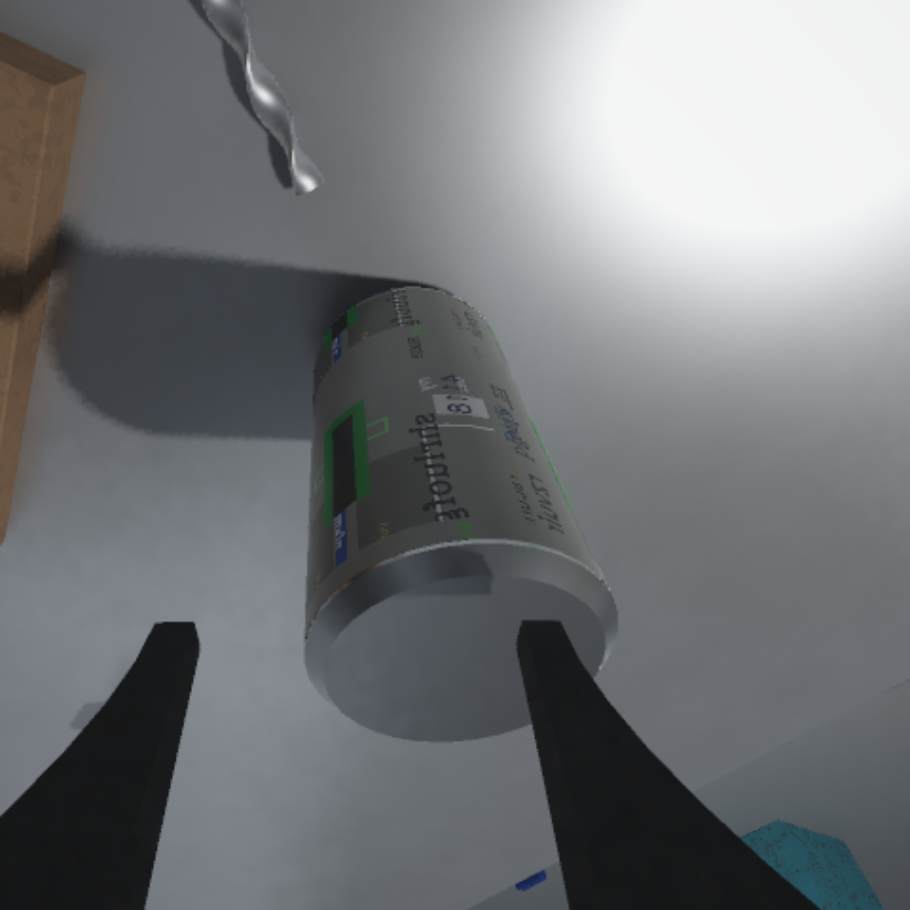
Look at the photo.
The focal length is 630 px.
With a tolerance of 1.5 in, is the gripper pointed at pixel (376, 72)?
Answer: no
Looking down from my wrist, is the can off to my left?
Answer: no
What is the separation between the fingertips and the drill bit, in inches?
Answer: approx. 5.5 in
